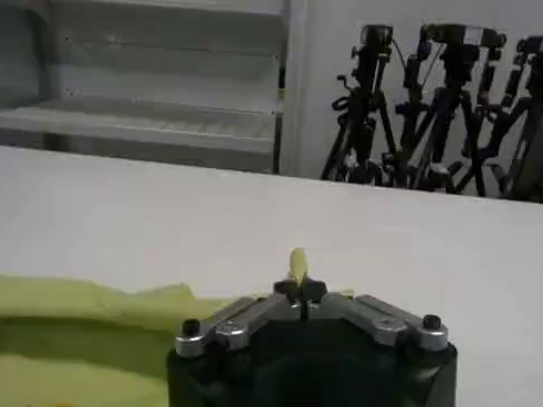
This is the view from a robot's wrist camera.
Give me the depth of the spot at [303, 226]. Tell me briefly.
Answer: 17.4 in, roughly.
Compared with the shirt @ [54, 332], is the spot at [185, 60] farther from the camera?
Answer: yes
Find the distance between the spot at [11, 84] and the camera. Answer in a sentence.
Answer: That's 51.1 in.
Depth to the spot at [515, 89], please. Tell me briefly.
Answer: Roughly 47.3 in.
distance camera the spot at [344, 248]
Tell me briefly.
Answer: Approximately 15.7 in.
